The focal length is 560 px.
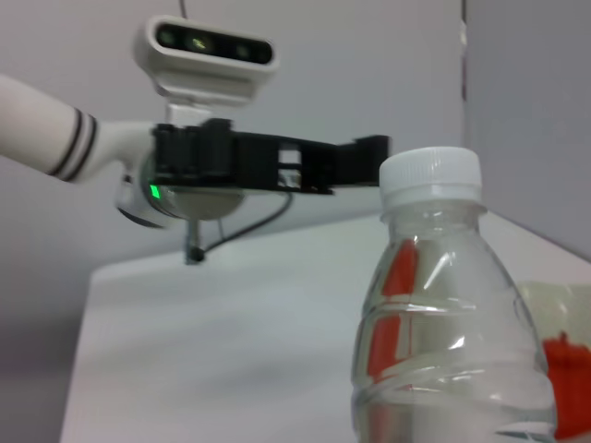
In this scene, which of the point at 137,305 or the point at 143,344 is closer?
the point at 143,344

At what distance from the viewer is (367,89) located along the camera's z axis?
2.778 ft

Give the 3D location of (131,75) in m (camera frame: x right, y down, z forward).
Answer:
(-0.230, -0.199, 0.759)

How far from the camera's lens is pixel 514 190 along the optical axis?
811 millimetres

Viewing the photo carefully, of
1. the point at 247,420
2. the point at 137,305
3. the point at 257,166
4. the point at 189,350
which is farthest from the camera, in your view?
the point at 137,305

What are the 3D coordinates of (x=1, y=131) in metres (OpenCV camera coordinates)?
(-0.224, -0.068, 0.421)

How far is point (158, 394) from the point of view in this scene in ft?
1.687

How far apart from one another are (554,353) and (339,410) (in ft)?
0.578

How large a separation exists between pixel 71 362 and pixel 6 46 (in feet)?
1.499

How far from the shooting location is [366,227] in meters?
0.865

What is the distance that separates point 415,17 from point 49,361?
2.445ft

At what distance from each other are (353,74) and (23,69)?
44.7cm

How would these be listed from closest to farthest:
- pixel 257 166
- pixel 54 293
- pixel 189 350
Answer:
pixel 257 166, pixel 189 350, pixel 54 293

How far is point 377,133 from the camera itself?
87.4 cm

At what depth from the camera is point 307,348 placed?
56.6 centimetres

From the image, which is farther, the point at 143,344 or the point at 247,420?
the point at 143,344

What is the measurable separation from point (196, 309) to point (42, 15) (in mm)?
417

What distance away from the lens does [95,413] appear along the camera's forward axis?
0.496 meters

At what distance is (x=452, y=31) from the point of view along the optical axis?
84.7cm

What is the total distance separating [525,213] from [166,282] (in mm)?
507

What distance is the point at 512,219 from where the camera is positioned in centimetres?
83.0

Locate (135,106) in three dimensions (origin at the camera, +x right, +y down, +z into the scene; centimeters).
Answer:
(-23.0, -16.0, 77.5)

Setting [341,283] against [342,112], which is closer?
[341,283]
